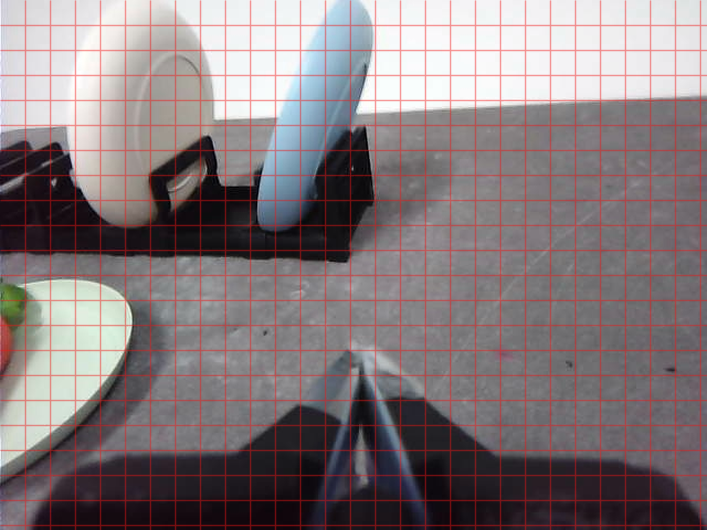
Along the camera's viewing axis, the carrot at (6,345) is 34 cm out.
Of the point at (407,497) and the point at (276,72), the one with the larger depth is the point at (276,72).
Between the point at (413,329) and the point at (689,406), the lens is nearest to the point at (689,406).
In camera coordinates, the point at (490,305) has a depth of 35 cm.
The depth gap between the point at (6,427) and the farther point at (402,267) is 12 cm.
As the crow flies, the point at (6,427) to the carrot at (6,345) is 7 cm.
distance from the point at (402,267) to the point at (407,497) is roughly 33 cm
